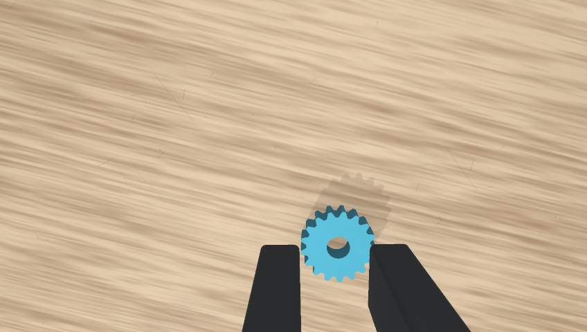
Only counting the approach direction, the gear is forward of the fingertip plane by 9.7 centimeters.
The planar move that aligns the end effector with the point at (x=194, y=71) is 6.5 centimeters left and 6.1 centimeters up.
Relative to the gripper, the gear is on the right.
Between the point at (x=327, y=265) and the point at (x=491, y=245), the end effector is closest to the point at (x=327, y=265).
